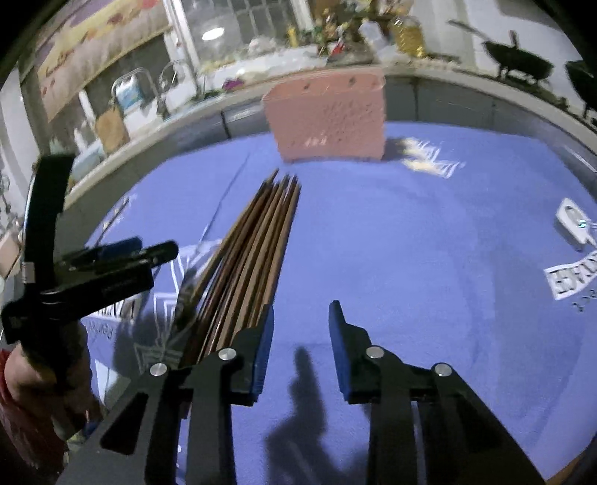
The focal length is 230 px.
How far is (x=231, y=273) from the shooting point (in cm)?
20.0

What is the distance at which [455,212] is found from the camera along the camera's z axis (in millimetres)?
194

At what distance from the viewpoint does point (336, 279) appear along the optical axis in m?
0.179

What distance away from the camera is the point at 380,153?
0.279m

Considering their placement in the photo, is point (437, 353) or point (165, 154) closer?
point (437, 353)

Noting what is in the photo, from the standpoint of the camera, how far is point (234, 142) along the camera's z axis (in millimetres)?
494

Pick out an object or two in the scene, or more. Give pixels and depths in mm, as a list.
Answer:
- basket (328, 116): 256 mm

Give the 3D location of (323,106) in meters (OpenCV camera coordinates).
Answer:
(0.029, -0.188, 0.247)

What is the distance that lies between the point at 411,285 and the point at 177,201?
1.177ft

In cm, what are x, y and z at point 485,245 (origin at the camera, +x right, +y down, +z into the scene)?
(17.2, -0.9, 16.1)

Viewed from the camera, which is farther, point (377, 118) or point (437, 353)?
point (377, 118)

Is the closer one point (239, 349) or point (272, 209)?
point (239, 349)

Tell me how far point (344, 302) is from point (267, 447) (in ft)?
0.385

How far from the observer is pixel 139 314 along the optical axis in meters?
0.202

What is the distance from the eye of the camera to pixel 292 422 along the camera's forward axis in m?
0.117

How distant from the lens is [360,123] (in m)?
0.253

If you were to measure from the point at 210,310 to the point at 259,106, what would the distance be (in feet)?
2.317

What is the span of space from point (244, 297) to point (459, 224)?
0.689ft
